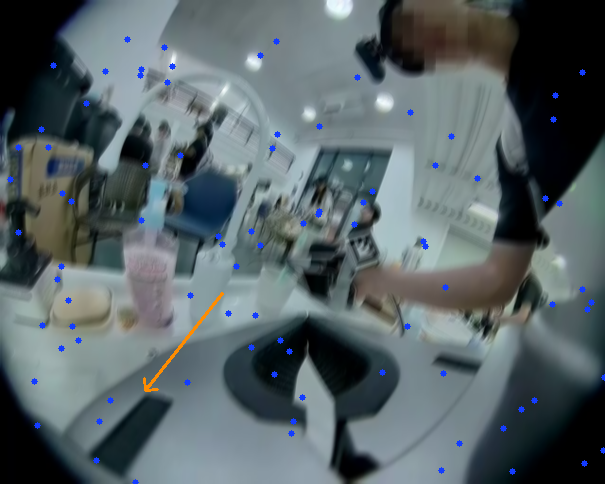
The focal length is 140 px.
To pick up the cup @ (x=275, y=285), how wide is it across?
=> 7.0 cm
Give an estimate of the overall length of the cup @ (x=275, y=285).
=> 9.9 cm
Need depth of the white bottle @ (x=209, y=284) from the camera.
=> 17.5 cm
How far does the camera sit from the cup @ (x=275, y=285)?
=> 27.4 cm
